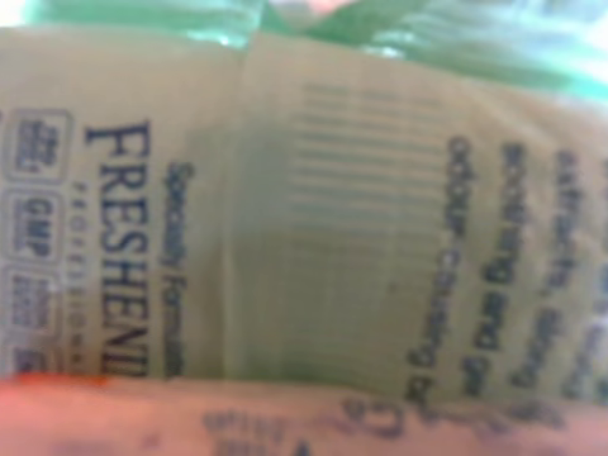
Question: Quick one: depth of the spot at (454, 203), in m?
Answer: Around 0.075 meters

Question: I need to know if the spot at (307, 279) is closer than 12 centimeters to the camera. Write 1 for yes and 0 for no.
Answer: 1

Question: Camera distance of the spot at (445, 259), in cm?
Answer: Around 7.5 centimeters

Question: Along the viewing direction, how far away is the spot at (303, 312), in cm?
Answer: Around 7.3 centimeters

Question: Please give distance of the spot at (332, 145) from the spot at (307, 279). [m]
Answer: Around 0.024 meters

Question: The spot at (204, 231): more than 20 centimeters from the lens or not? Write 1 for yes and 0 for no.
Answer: 0

